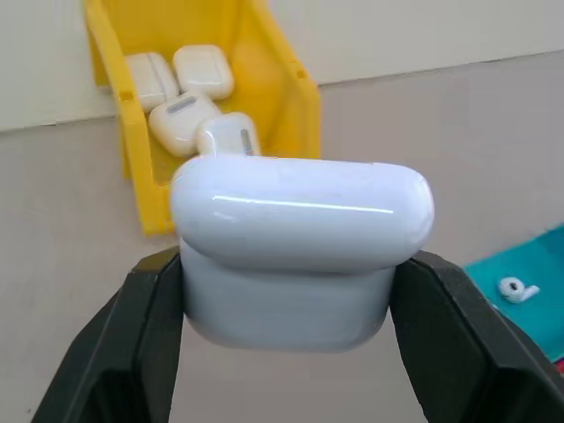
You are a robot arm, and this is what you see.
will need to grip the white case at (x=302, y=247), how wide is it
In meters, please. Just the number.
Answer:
0.046
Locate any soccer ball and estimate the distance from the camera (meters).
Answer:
soccer ball not found
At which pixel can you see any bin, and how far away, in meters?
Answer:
(x=131, y=148), 0.211 m
